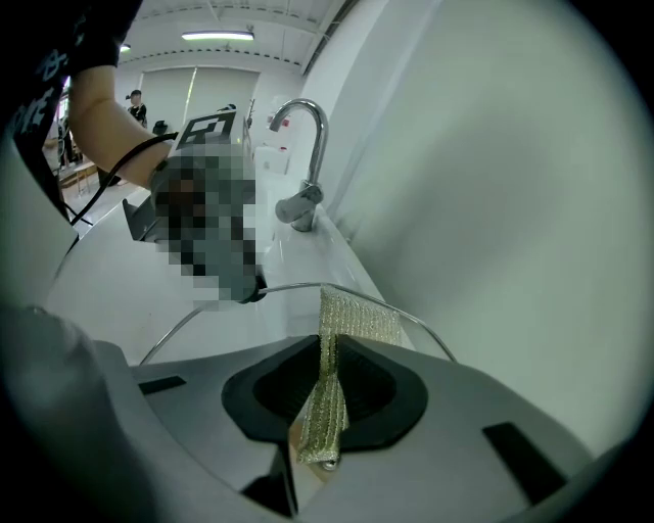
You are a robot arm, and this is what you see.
> Tell me the distance from the viewpoint to pixel (415, 244).
A) 11.4 inches
B) 7.6 inches
A
> Tell me the distance from the viewpoint to pixel (385, 221).
A) 7.2 inches
B) 14.5 inches
B
> Tell me the distance from the viewpoint to pixel (417, 370).
A) 1.3 inches
B) 2.1 inches
B
> Tell me the distance from the viewpoint to pixel (409, 306).
A) 11.1 inches
B) 22.8 inches
C) 46.8 inches
A
